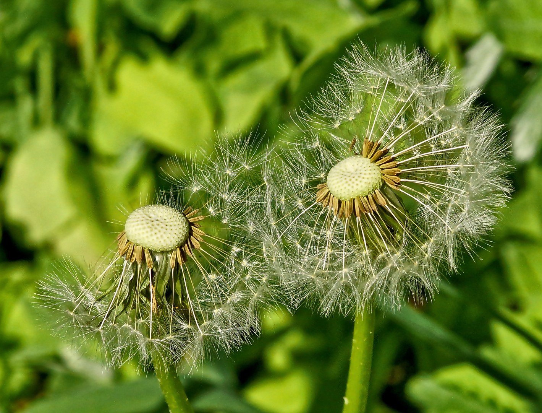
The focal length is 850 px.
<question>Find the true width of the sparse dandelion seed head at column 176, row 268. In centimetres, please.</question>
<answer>Somewhere near 4.0cm.</answer>
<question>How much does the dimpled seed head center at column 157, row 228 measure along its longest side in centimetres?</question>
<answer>About 1.0cm, I think.</answer>
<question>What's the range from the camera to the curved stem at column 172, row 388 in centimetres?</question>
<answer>13.4cm, roughly.</answer>
